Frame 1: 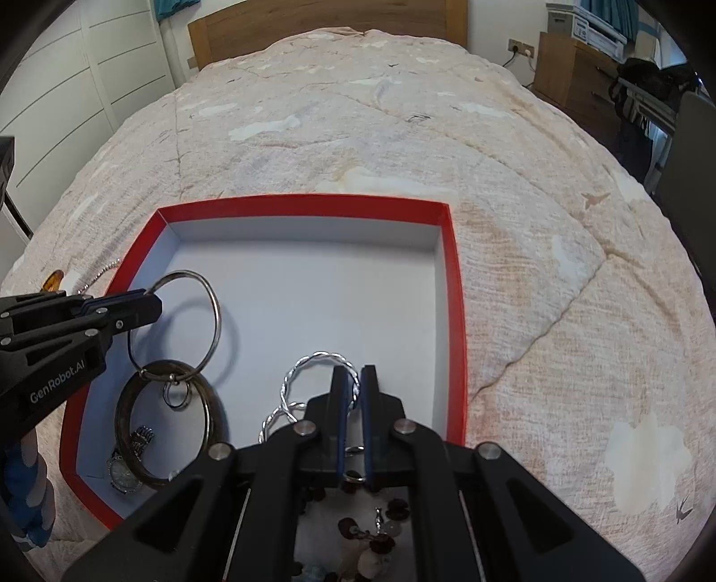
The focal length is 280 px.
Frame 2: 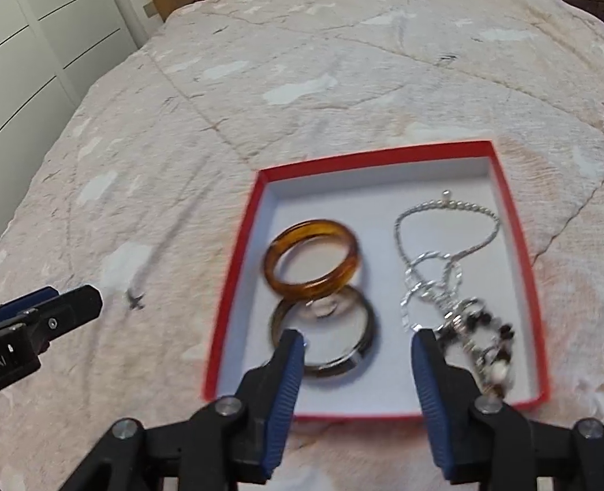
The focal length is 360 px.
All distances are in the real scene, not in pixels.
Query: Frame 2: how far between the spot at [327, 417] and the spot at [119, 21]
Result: 2203 millimeters.
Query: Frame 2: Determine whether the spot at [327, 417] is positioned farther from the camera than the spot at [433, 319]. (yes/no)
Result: No.
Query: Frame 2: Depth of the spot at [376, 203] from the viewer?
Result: 295 millimeters.
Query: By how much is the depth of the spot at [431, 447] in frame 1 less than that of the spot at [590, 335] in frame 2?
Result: 96 millimeters.
